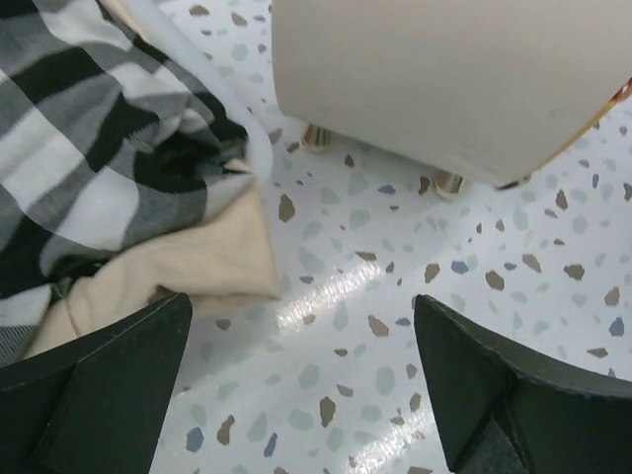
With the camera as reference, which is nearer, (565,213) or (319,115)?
(319,115)

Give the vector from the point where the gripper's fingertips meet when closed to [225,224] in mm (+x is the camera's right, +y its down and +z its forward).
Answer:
(-39, -32, 38)

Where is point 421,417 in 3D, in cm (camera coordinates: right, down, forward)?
(7.5, 13.4, 29.0)

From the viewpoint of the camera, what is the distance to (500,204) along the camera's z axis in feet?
1.157

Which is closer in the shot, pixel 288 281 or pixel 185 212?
pixel 185 212

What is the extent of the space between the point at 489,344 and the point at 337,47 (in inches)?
6.15

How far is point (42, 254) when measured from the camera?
0.174m

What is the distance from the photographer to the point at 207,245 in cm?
17.6

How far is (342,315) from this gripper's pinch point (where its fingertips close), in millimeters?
165

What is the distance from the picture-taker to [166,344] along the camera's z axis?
0.410ft

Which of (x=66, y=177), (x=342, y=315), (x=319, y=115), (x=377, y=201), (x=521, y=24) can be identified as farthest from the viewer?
(x=377, y=201)

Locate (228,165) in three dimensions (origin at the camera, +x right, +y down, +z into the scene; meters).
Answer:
(-0.054, -0.043, 0.223)

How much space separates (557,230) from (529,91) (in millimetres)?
228

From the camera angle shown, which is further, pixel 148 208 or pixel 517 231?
pixel 517 231

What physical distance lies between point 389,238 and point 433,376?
213mm

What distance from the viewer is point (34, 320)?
0.164 metres

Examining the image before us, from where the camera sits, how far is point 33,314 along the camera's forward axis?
0.166 meters

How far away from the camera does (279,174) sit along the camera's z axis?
33.9 cm

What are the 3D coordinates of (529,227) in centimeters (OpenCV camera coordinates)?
(18.9, -1.1, 34.9)

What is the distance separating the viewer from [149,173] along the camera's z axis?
0.542 feet

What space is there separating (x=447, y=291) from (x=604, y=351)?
0.465 feet

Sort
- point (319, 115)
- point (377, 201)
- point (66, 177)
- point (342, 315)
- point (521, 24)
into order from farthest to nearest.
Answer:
point (377, 201)
point (342, 315)
point (319, 115)
point (66, 177)
point (521, 24)

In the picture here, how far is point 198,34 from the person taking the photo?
0.376 m

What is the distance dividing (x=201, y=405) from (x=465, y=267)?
0.238 m

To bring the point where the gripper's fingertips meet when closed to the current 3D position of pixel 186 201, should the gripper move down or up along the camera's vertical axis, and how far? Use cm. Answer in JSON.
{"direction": "up", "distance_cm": 4.1}

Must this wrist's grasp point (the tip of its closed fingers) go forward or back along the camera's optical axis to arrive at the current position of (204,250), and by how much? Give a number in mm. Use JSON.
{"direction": "forward", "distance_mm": 26}

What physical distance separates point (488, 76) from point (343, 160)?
187 mm
